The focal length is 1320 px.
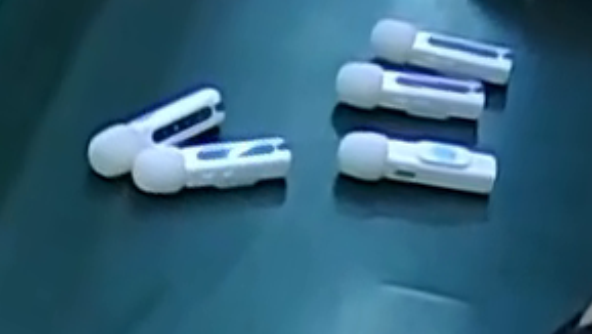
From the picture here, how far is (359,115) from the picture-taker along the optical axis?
599 millimetres

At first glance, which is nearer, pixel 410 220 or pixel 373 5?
pixel 410 220

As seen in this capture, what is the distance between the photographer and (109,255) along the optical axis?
0.508 metres

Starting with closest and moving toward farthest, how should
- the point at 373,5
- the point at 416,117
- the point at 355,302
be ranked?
the point at 355,302, the point at 416,117, the point at 373,5

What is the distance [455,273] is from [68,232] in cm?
15.3

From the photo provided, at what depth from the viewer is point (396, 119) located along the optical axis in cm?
59.0

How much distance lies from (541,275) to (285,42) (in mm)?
177

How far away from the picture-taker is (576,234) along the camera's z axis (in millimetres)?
572

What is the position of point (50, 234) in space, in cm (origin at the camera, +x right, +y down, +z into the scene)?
(-9.4, 2.6, 49.9)

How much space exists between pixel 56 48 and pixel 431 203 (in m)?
0.199

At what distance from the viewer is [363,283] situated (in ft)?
1.678

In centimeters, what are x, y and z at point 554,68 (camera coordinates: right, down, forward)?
(12.3, -4.7, 64.6)

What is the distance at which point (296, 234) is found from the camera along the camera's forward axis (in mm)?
539

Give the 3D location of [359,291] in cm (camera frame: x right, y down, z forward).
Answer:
(2.4, 4.8, 50.7)

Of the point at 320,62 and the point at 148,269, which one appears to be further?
the point at 320,62

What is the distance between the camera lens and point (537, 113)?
0.614 metres

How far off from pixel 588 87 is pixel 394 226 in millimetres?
158

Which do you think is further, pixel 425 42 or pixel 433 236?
pixel 425 42

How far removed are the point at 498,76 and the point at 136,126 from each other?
0.171 metres

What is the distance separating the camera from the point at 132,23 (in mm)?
638

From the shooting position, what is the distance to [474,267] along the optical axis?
530mm

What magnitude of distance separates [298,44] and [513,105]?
106mm

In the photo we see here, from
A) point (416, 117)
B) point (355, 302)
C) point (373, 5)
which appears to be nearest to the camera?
point (355, 302)
